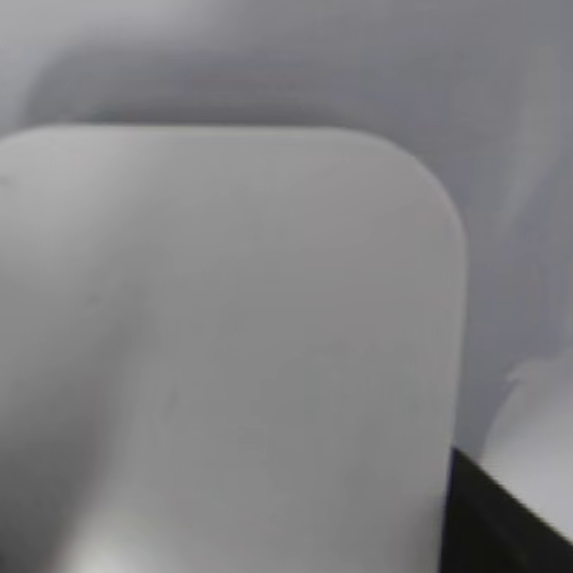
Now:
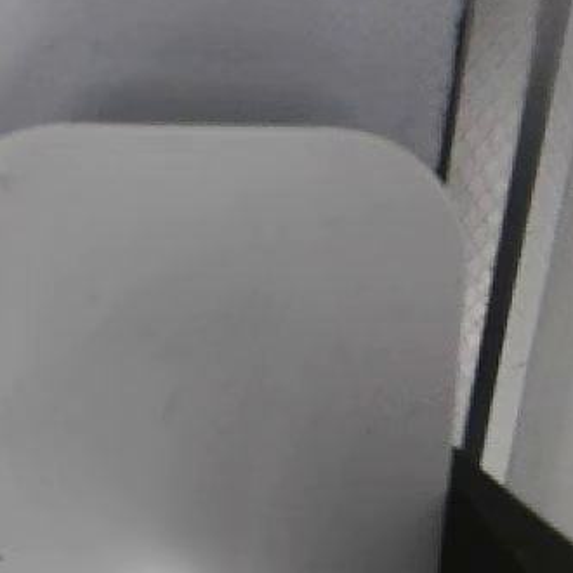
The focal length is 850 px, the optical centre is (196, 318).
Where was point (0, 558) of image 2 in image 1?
moved
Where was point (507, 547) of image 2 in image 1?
on the gripper
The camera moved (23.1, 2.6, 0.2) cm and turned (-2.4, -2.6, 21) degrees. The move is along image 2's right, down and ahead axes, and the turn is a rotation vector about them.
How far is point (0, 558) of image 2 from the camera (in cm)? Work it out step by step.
In image 1: it moved, so can't triangulate
Depth by eye ≈ 10.1 cm
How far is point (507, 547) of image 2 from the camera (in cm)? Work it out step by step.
In image 1: it moves with the camera, so can't triangulate
Depth by eye ≈ 8.9 cm
